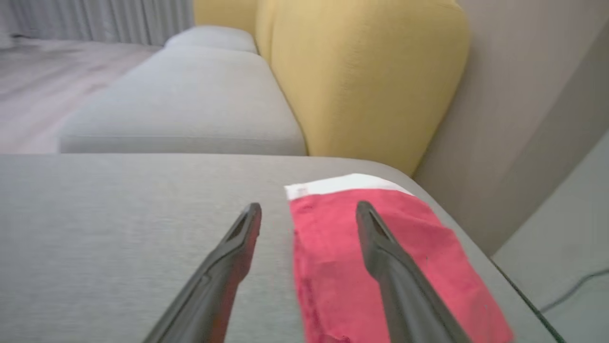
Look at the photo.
which nearer the spot at 278,65 or the spot at 517,32	spot at 517,32
lens-to-spot at 153,204 distance (meters)	0.276
estimated 3D distance, the spot at 226,113 to the spot at 136,216 (meters)	0.407
the spot at 136,216 camera depth (meters)	0.256
the spot at 77,275 range from camera (meters)	0.197
camera range to the spot at 97,55 (meters)	2.203
